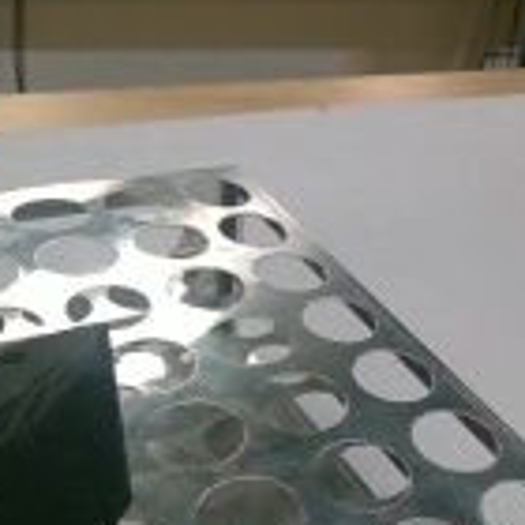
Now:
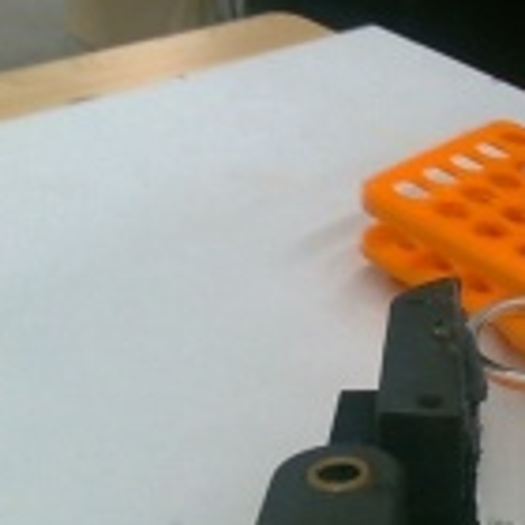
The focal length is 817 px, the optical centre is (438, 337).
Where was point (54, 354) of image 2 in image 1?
[492, 257]
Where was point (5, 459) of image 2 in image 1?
[473, 315]
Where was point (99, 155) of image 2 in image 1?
[493, 135]
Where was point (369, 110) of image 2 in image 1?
out of view
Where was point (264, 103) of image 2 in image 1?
out of view
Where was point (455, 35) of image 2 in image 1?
out of view
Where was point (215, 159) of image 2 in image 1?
out of view
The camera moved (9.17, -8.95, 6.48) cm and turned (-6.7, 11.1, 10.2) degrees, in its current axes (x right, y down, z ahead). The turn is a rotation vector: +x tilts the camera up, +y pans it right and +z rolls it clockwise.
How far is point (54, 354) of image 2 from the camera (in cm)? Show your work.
In image 1: (492, 257)
Lens distortion: small
Without the rotation = (492, 257) rotated by (6.7, -11.1, -10.2) degrees = (309, 164)
Disparity in x = 309 − 54 = 255 px
Pixels from centre = 309 − 438 = -129 px
Depth = (focal length × move right − pixels from centre × move ahead) / disparity = (817 × 9.17 − (-129) × 6.48) / 255 = (7491.89 − (-835.92)) / 255 = 8327.81 / 255 = 32.7 cm
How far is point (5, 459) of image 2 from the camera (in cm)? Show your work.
In image 1: (473, 315)
Lens distortion: small
Without the rotation = (473, 315) rotated by (6.7, -11.1, -10.2) degrees = (301, 226)
Disparity in x = 301 − 5 = 296 px
Pixels from centre = 301 − 438 = -137 px
Depth = (focal length × move right − pixels from centre × move ahead) / disparity = (817 × 9.17 − (-137) × 6.48) / 296 = (7491.89 − (-887.76)) / 296 = 8379.65 / 296 = 28.3 cm
